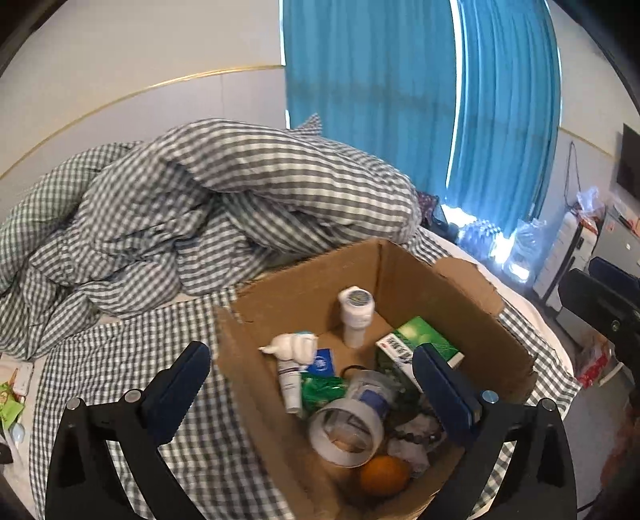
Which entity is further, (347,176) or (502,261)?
(502,261)

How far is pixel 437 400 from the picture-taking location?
81 mm

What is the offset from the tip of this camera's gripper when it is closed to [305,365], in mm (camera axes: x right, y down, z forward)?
(-7, 90, 192)

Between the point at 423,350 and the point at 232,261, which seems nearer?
the point at 423,350

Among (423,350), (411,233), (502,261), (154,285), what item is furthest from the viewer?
(502,261)

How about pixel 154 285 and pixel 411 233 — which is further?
pixel 411 233

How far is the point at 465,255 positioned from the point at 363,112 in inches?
50.94

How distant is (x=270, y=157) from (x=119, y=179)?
0.934 feet

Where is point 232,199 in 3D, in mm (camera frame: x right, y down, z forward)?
(-149, -141, 438)

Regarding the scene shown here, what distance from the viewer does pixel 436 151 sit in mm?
1738

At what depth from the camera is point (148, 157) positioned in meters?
0.313

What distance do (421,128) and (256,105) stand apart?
130.5 cm

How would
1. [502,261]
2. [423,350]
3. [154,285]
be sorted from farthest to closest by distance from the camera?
[502,261]
[154,285]
[423,350]

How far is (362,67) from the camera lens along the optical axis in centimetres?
112.8

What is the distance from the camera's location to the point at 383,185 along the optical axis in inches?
14.92

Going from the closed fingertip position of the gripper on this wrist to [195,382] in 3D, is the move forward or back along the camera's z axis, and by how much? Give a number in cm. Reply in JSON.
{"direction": "back", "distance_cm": 4.1}

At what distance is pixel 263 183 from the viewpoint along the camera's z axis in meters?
0.343

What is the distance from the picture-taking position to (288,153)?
1.075 feet

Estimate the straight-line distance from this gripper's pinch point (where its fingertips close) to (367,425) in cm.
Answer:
16.6

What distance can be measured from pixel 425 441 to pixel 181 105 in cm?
144.5

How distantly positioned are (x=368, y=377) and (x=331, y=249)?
0.213m

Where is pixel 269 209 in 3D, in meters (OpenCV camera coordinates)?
(-0.070, -0.109, 0.400)

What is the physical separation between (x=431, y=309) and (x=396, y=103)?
1713mm

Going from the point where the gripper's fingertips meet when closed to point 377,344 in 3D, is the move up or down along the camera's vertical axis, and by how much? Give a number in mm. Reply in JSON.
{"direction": "down", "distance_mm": 54}

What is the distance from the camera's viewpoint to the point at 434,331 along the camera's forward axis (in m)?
0.291

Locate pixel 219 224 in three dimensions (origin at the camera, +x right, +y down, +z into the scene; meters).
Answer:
(-0.185, -0.100, 0.466)

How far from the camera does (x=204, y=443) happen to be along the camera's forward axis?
0.854 feet
